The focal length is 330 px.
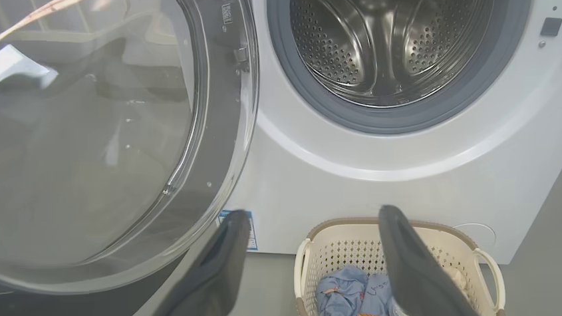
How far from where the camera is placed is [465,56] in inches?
16.93

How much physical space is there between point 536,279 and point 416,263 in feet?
2.30

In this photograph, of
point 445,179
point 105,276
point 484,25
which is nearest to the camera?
point 105,276

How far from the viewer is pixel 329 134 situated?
50.7 cm

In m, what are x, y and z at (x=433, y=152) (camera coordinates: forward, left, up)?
(0.493, -0.238, 0.009)

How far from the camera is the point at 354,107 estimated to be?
49.3 cm

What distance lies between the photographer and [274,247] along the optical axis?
65.8 centimetres

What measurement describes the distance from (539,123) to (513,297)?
335 mm

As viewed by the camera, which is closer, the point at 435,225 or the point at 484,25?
the point at 484,25

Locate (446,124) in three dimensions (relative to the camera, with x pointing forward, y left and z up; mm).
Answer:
(465, -246, 51)

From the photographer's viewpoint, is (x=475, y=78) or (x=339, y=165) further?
(x=339, y=165)

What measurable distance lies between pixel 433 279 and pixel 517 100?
47.0 cm

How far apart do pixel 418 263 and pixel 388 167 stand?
466 mm

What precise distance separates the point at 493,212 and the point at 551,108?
0.655 ft

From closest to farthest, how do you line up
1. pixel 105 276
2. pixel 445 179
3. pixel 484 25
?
1. pixel 105 276
2. pixel 484 25
3. pixel 445 179

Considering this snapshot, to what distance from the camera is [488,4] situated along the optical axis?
1.269ft

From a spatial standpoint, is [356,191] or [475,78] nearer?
[475,78]

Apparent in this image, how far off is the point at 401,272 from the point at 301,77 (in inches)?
15.88

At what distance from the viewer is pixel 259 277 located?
643mm

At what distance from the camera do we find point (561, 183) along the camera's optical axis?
2.569ft

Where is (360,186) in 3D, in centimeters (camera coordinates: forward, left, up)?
(53.5, -13.1, -4.7)

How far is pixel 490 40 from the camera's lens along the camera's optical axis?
0.40m

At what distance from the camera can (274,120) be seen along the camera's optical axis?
50.5cm
